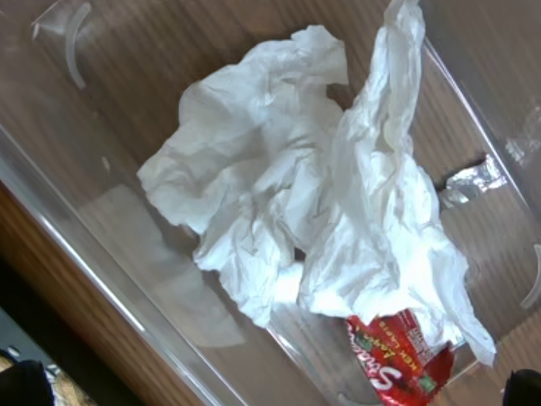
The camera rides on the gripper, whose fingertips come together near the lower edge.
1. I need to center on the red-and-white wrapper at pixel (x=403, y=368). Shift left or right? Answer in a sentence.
The answer is right.
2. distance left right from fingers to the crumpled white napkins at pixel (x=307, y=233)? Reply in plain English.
Roughly 1.2 centimeters to the right for the crumpled white napkins at pixel (x=307, y=233).
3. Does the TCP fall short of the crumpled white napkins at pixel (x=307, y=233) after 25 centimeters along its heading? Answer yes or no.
No
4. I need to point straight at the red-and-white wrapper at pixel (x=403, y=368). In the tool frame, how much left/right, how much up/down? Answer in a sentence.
The sideways and vertical offset from the gripper's axis to the red-and-white wrapper at pixel (x=403, y=368) is 5.8 centimeters to the right and 8.5 centimeters down.
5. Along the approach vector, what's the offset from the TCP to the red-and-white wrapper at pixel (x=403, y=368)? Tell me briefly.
Something like 9.6 centimeters.
